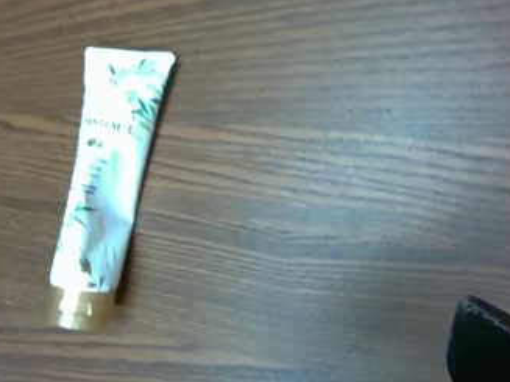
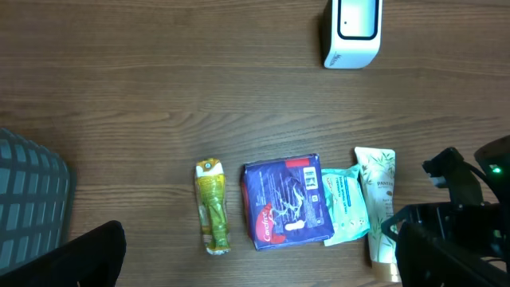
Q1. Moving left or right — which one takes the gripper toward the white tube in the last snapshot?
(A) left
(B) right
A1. (B) right

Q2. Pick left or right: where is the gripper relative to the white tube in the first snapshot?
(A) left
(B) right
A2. (B) right

